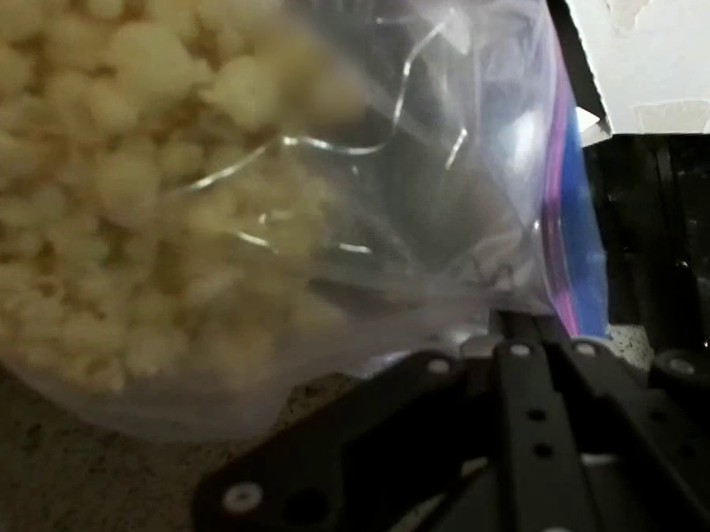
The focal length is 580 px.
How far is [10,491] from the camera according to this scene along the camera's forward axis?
38.6 cm

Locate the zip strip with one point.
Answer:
[572, 244]

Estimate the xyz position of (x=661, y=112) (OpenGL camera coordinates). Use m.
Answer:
(0.137, 0.069, -0.249)

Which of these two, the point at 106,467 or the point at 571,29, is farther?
the point at 106,467

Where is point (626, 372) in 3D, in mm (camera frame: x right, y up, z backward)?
(55, -22, -114)

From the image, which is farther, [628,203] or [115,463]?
[628,203]

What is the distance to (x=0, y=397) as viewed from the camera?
1.375ft

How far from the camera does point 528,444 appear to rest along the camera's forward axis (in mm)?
88

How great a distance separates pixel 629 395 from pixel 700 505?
0.098 feet

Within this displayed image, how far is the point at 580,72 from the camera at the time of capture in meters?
0.255

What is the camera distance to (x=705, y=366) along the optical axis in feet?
0.369

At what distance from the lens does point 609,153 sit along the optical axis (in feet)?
1.526

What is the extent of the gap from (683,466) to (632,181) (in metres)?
0.410

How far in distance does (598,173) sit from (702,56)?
0.260 metres

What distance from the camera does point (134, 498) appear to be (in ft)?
1.250

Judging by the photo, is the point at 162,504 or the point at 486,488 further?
the point at 162,504

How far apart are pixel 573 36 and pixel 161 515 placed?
1.167 feet

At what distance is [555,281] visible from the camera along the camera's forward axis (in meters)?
0.159
